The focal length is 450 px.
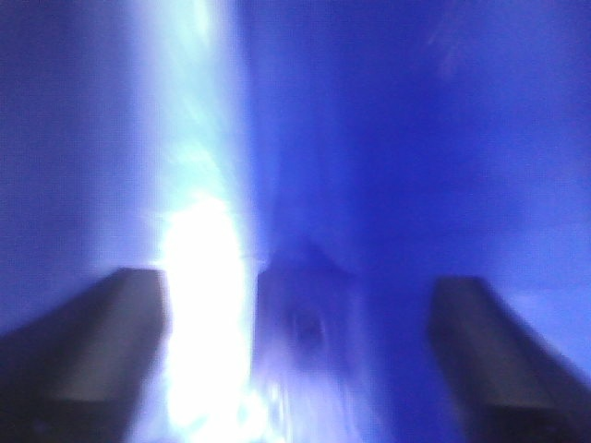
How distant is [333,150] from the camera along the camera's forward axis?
285 millimetres

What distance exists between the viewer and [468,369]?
83 mm

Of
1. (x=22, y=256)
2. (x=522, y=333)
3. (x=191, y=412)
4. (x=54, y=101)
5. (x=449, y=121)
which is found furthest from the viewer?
(x=449, y=121)

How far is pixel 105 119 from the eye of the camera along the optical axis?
0.937 feet

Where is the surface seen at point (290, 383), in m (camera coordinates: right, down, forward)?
(0.002, 0.082, 0.207)

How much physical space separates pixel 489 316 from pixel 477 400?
1.9cm

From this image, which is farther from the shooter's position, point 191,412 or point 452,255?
point 452,255

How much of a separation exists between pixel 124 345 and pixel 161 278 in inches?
0.88

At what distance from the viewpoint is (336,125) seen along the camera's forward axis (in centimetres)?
29.1

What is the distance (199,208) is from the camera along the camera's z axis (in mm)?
274

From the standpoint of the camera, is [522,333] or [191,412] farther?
[191,412]

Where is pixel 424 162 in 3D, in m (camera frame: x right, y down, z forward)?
(0.086, -0.024, 0.282)

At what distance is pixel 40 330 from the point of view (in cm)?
7.8

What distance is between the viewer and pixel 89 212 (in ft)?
0.86

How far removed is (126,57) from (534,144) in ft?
0.86

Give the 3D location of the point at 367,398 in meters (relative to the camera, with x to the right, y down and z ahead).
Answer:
(0.046, 0.110, 0.255)

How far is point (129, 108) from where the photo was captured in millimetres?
297

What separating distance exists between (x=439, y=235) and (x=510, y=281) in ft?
0.16

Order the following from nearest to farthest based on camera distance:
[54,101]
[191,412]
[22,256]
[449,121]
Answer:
1. [191,412]
2. [22,256]
3. [54,101]
4. [449,121]

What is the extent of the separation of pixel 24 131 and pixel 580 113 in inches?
12.62

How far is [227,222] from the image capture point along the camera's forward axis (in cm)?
26.3

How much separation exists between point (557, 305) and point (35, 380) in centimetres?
27.9

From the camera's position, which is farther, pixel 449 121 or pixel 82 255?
pixel 449 121
